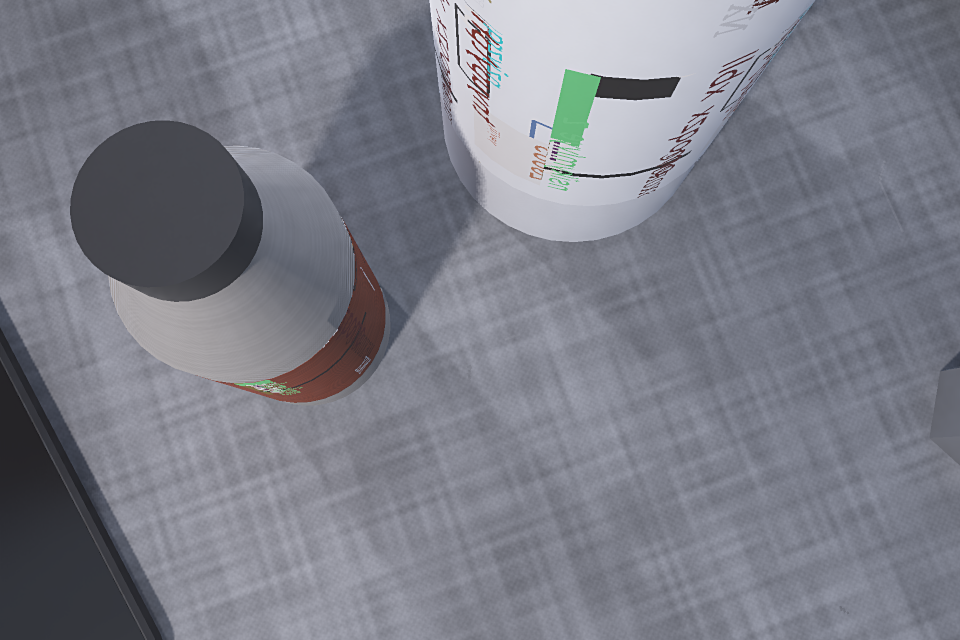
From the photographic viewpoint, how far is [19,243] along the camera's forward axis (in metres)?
0.28

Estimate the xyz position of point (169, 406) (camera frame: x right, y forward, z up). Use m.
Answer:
(-0.101, 0.269, -0.028)

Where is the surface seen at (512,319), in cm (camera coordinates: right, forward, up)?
(1.1, 27.3, 0.0)

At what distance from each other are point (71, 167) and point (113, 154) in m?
0.16

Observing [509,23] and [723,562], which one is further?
[723,562]

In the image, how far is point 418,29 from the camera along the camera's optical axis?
0.954ft

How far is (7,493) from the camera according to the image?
25.6 cm

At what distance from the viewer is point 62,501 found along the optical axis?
0.26 meters

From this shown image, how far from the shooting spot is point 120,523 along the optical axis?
0.861 feet

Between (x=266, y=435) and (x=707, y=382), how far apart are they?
144mm

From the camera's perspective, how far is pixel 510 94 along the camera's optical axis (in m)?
0.18

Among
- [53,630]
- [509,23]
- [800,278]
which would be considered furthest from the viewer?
[800,278]

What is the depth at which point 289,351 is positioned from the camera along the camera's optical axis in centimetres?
17.8

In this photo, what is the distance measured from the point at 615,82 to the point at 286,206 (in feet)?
0.23

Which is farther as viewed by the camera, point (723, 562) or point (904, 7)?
point (904, 7)

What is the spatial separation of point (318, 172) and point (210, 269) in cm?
14.6

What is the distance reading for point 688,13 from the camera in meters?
0.14

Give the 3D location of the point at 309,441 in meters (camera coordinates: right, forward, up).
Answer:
(-0.055, 0.267, -0.039)

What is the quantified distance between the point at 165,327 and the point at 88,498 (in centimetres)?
12.6

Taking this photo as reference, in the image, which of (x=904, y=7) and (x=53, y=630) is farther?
(x=904, y=7)

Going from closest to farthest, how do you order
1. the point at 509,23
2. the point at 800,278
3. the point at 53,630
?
the point at 509,23 → the point at 53,630 → the point at 800,278

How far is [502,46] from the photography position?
165mm

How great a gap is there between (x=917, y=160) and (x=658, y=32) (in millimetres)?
185
